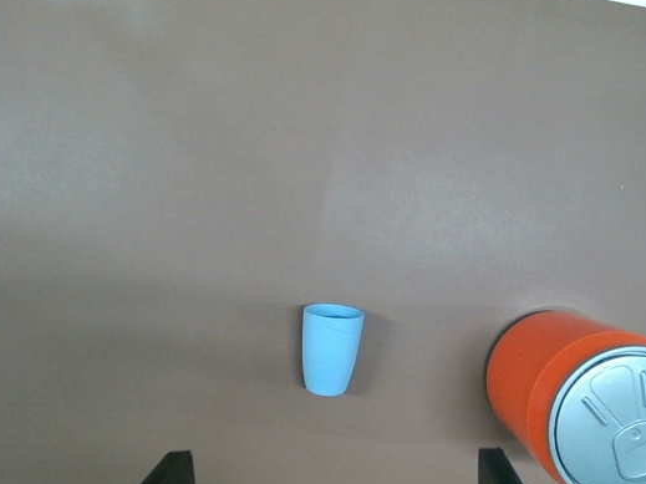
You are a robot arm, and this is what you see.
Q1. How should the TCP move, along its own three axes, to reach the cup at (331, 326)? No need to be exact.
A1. Left by 3 centimetres, then down by 4 centimetres, then forward by 42 centimetres

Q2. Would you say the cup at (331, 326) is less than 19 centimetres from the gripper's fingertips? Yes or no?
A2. No

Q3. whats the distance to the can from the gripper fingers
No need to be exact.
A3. 38 centimetres

